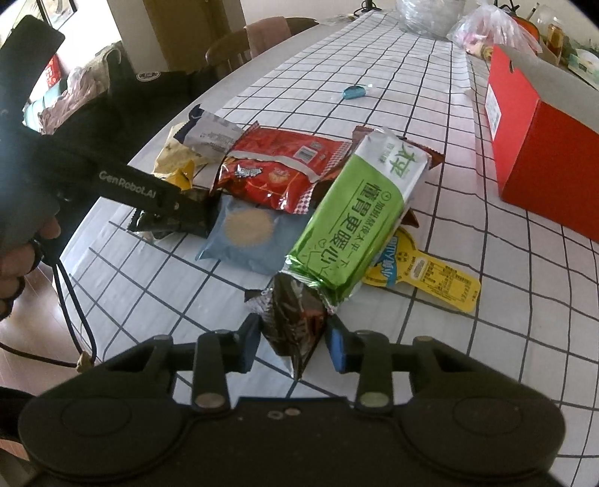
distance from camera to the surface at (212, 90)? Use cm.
42.5 centimeters, roughly.

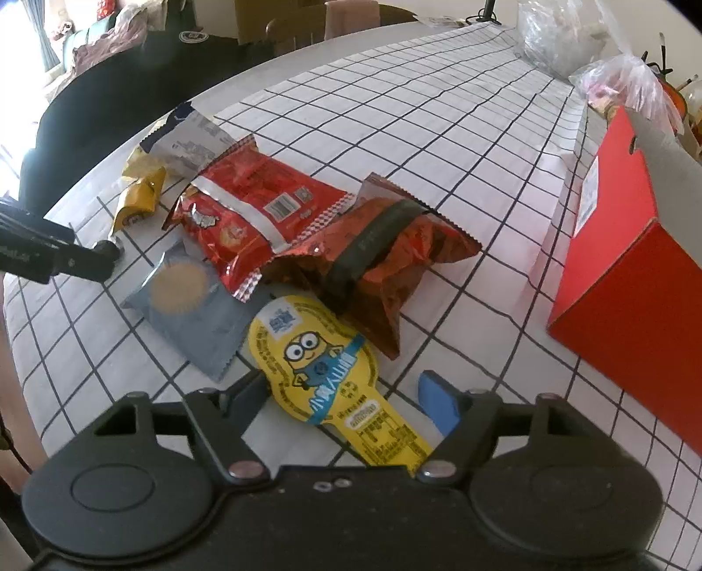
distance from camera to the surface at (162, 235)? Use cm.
21.2 centimeters, roughly.

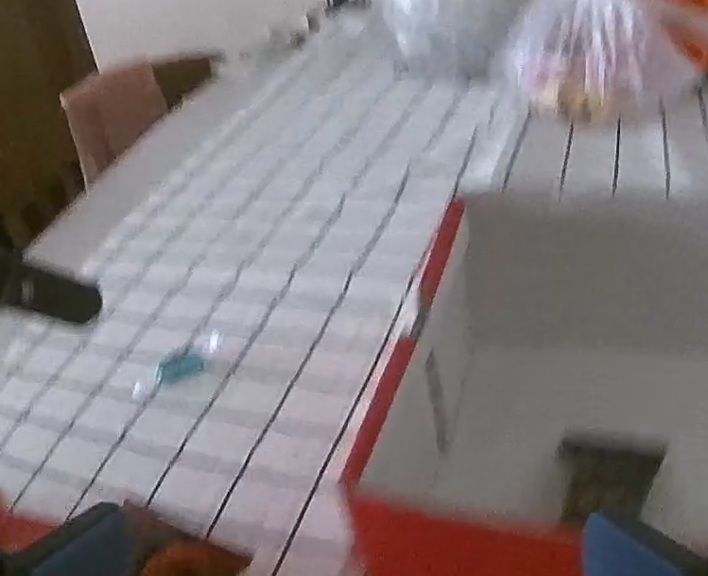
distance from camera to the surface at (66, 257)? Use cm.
63.6 centimeters, roughly.

